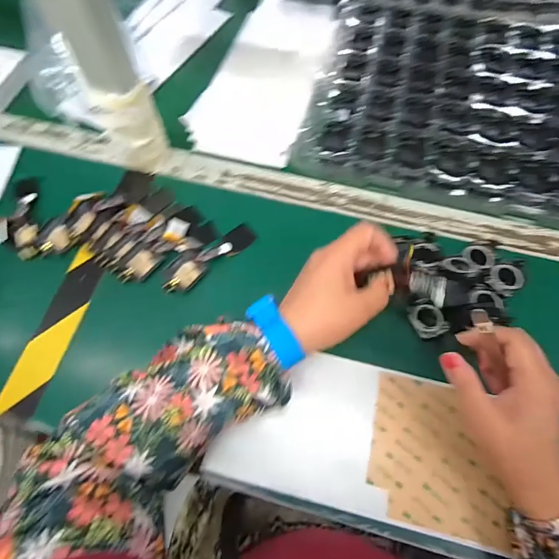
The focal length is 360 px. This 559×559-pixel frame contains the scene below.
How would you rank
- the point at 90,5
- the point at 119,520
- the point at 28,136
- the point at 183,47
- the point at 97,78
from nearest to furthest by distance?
1. the point at 119,520
2. the point at 90,5
3. the point at 97,78
4. the point at 28,136
5. the point at 183,47

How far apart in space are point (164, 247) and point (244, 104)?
271mm

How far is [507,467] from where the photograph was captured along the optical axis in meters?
0.250

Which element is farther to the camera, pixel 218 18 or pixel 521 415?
pixel 218 18

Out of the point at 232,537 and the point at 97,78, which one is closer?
the point at 97,78

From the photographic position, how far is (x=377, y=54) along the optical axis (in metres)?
0.517

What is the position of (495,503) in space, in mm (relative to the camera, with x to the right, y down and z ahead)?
(180, 187, 299)

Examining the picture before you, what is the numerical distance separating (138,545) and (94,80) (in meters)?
0.371

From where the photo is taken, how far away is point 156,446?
0.827 feet

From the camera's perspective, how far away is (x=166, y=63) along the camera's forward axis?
0.545 metres

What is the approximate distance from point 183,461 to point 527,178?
1.528 feet

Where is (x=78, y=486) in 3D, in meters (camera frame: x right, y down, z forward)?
(-0.127, 0.131, 0.226)

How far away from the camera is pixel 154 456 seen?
25.2 cm

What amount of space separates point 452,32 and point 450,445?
0.557 meters

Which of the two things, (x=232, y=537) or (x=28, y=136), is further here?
(x=28, y=136)

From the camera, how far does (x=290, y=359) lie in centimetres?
26.5

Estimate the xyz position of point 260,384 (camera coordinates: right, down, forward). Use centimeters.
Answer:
(-1.4, 7.6, 26.1)

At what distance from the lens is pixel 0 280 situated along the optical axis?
0.437 metres

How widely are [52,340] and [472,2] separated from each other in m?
0.790

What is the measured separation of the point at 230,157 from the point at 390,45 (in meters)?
0.293

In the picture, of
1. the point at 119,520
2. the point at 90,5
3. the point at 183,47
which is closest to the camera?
the point at 119,520

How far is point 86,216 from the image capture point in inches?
15.86

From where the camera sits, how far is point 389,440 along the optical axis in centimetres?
32.3
